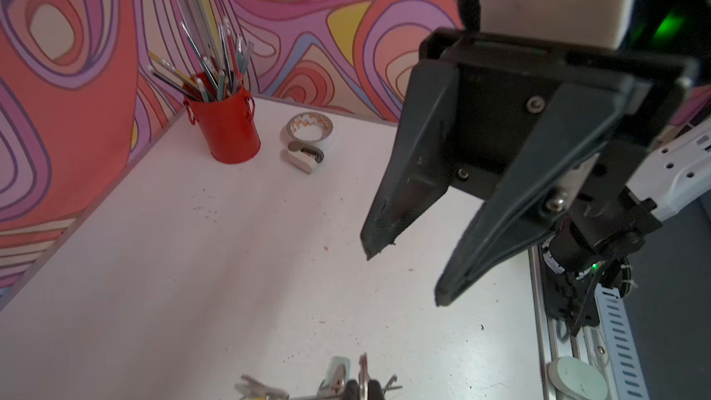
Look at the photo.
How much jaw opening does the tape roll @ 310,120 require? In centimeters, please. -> I'd estimate 9.4 centimeters.
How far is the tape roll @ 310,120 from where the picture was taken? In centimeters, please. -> 56.6 centimeters or so.
